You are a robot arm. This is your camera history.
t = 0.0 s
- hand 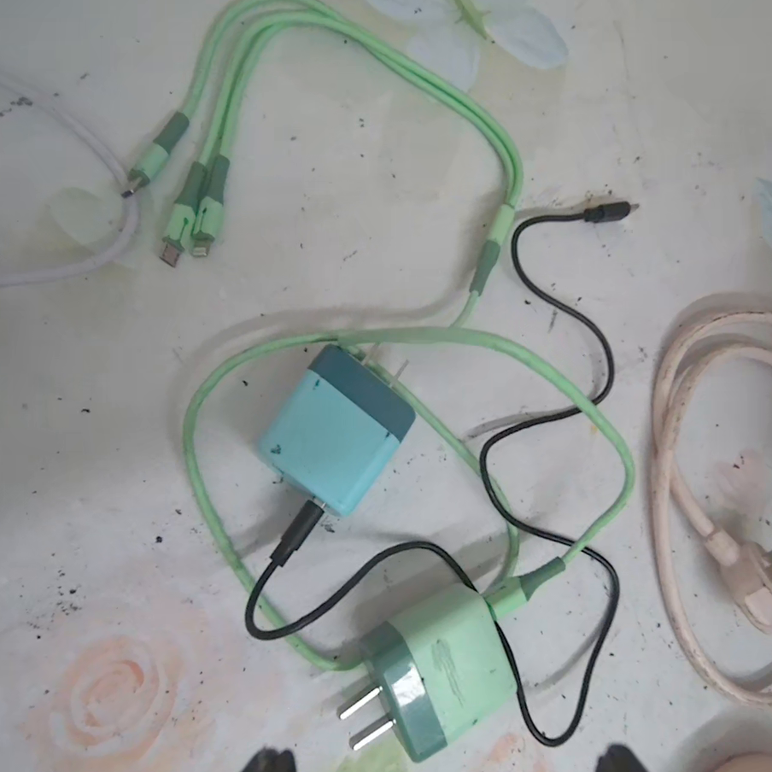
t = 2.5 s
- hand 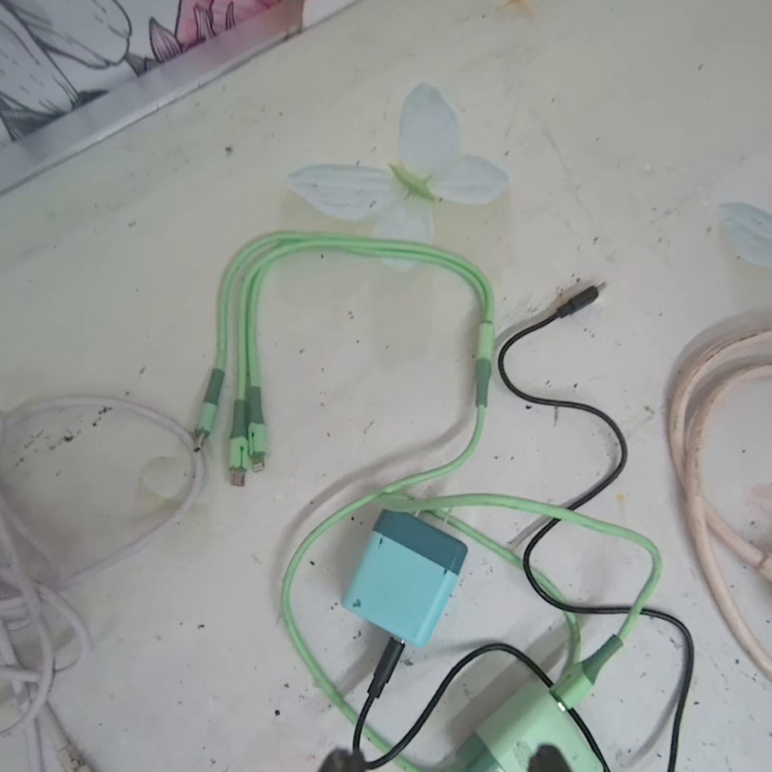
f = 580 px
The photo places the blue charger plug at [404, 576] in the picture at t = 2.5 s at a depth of nine inches.
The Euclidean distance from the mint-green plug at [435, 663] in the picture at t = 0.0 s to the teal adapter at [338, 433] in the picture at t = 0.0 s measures three inches.
